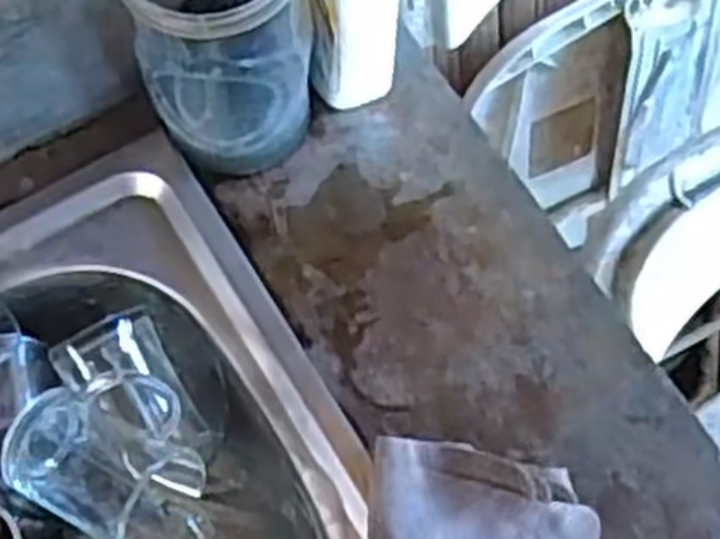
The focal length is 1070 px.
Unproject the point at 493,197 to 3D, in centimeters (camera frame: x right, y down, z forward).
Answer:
(8.0, -4.2, 66.4)

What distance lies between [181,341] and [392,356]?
0.442ft

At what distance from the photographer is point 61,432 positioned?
60.3 centimetres

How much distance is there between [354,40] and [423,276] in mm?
143

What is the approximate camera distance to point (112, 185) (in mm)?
653

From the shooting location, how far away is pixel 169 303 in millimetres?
652

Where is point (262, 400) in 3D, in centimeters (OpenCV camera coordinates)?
(-5.7, 7.6, 61.1)

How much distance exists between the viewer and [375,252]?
648 mm

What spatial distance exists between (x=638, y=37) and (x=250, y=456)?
0.465 meters

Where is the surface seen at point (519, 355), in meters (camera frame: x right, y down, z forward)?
(0.091, 0.050, 0.618)

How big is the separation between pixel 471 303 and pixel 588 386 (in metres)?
0.082

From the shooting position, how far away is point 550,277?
0.638 metres

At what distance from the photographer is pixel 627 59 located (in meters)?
0.900

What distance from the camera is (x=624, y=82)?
91.6 cm

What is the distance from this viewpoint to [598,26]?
852 millimetres

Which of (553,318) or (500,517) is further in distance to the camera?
(553,318)

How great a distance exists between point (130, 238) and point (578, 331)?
273 millimetres

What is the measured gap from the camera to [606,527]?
572 mm

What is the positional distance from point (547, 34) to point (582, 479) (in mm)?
386
